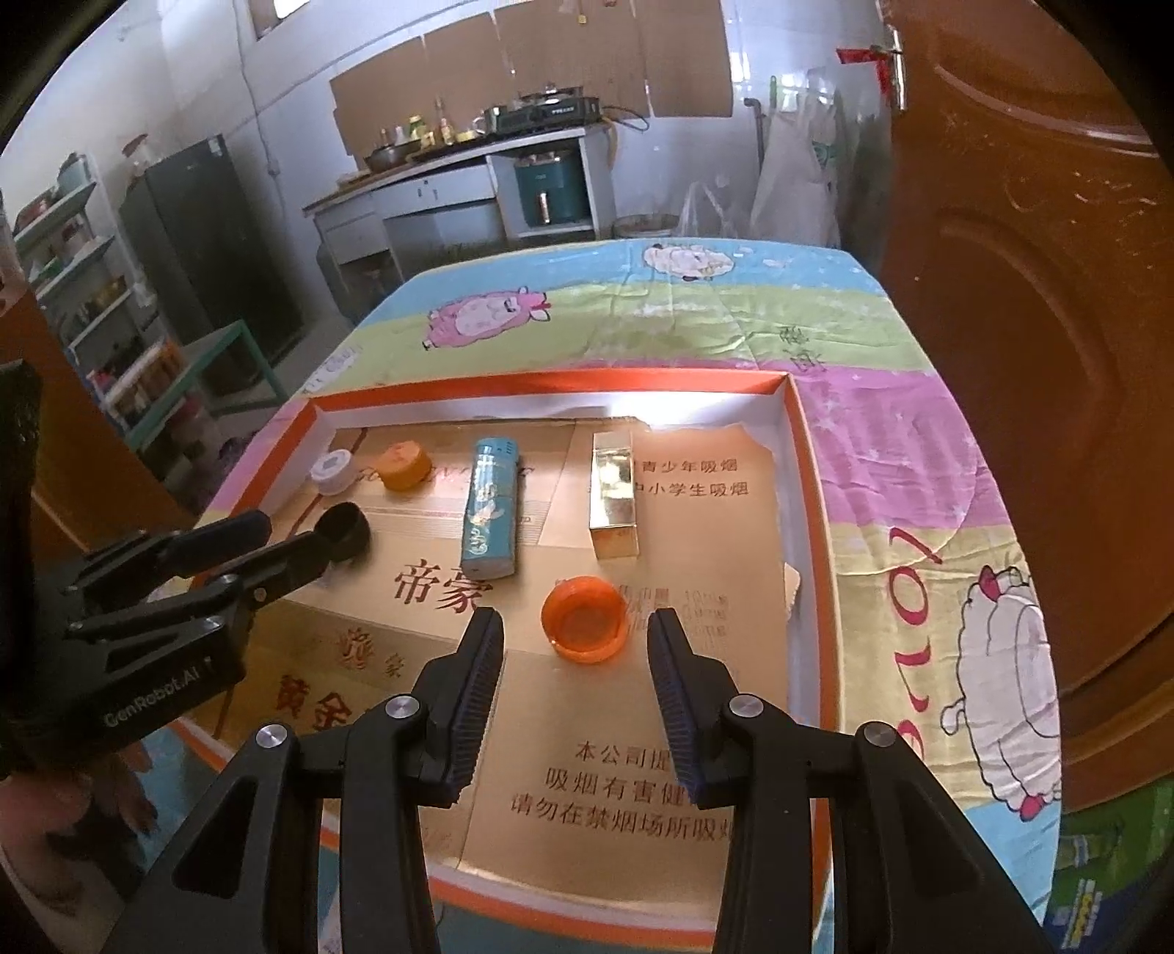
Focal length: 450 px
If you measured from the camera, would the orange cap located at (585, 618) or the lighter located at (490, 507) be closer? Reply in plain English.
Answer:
Checking the orange cap located at (585, 618) against the lighter located at (490, 507), the one with less depth is the orange cap.
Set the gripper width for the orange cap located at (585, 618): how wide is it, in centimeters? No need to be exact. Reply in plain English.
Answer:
The orange cap located at (585, 618) is roughly 3 centimeters across.
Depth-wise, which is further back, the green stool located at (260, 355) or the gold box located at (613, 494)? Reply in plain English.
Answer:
Between the green stool located at (260, 355) and the gold box located at (613, 494), the object deeper in the scene is the green stool.
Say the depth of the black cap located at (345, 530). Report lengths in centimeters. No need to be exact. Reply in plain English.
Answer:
The black cap located at (345, 530) is at a depth of 21 centimeters.
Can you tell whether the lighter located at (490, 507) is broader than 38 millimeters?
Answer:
no
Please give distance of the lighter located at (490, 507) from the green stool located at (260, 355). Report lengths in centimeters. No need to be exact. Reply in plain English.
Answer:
The Euclidean distance from the lighter located at (490, 507) to the green stool located at (260, 355) measures 158 centimeters.
